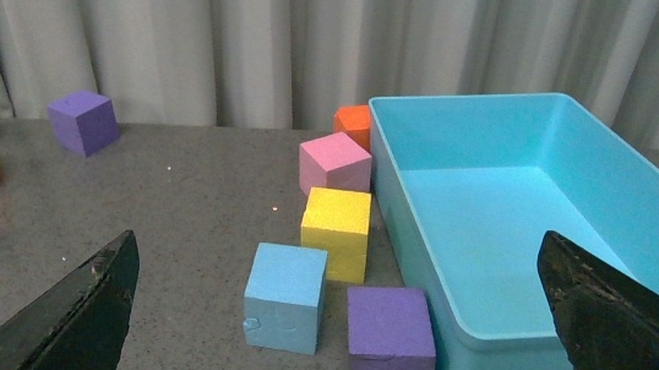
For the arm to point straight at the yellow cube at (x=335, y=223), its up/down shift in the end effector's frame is 22.1 centimetres down.
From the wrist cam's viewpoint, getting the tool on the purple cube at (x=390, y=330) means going down.
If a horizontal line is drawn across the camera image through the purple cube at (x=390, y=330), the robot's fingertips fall above it.
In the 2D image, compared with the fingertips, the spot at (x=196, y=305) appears lower.
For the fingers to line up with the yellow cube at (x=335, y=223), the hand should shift 3.3 centimetres to the right.
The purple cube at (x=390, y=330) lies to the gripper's right.
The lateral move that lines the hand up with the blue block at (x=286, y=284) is 1.1 centimetres to the left.
